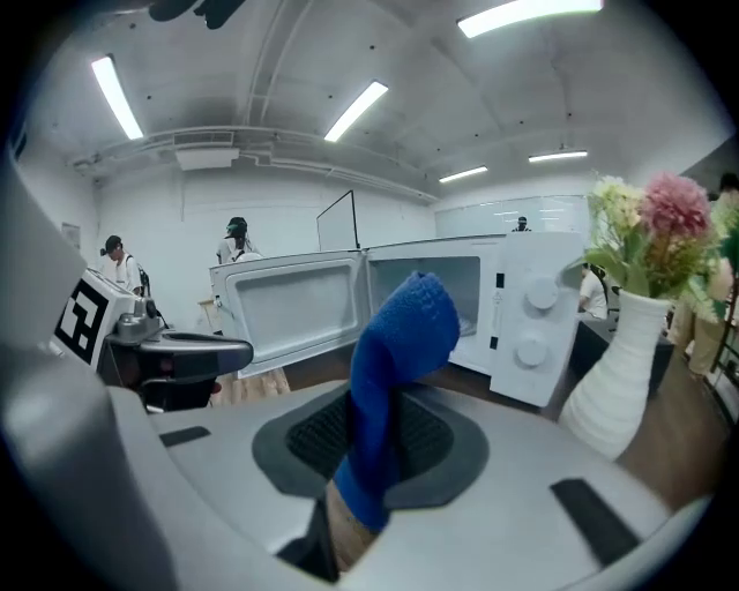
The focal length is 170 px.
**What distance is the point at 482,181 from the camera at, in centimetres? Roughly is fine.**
398 cm

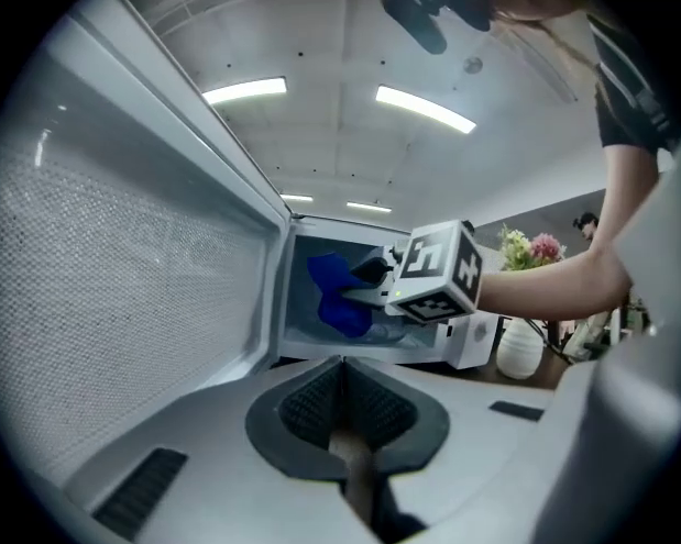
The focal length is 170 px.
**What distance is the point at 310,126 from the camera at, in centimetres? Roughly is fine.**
270 cm

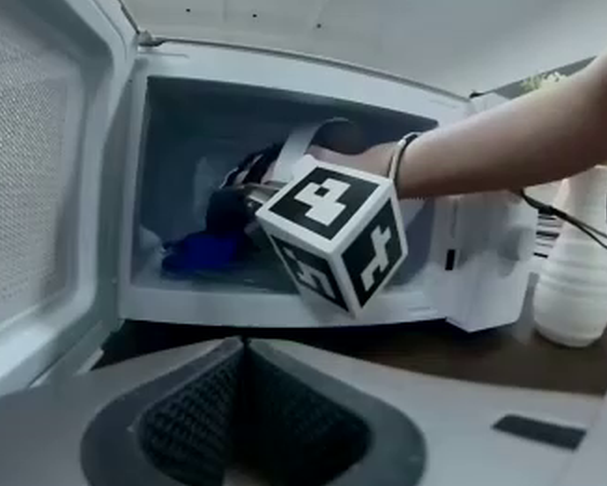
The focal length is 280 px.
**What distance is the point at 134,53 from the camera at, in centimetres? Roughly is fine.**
15 cm

